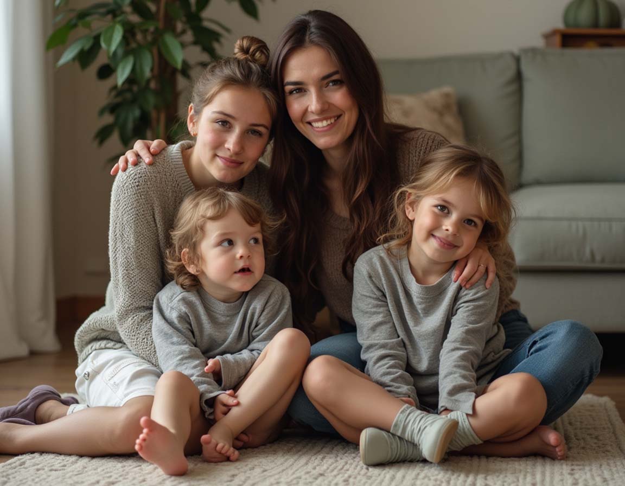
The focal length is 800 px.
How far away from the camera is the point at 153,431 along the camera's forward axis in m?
1.33

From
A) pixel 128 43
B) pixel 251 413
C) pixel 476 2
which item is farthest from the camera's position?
pixel 476 2

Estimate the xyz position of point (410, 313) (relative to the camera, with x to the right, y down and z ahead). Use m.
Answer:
(0.20, 0.14, 1.63)

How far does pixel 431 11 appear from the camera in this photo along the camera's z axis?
11.6 ft

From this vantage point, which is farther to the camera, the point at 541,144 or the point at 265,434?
the point at 541,144

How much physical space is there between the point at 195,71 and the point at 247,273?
2.13 m

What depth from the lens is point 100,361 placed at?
1725 millimetres

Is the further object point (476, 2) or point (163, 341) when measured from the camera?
point (476, 2)

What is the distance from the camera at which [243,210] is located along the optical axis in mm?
1651

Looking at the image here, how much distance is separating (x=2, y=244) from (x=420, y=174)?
62.3 inches

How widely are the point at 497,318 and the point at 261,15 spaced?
2234 mm

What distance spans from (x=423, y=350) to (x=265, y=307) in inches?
13.2

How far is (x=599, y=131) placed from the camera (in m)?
2.93

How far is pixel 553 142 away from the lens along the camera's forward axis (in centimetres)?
298

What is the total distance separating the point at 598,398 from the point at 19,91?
2.07m

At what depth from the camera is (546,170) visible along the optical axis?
297 centimetres

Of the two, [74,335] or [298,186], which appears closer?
[298,186]

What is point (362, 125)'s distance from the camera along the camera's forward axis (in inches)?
71.1

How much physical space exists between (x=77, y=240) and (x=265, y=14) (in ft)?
4.23

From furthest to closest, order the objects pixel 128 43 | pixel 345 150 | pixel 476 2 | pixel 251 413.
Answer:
1. pixel 476 2
2. pixel 128 43
3. pixel 345 150
4. pixel 251 413

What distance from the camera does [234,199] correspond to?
5.45 ft

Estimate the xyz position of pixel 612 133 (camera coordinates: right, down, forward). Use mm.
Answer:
(1094, -398, 2918)

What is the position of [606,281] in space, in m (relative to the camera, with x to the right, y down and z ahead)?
(0.87, 0.11, 2.38)
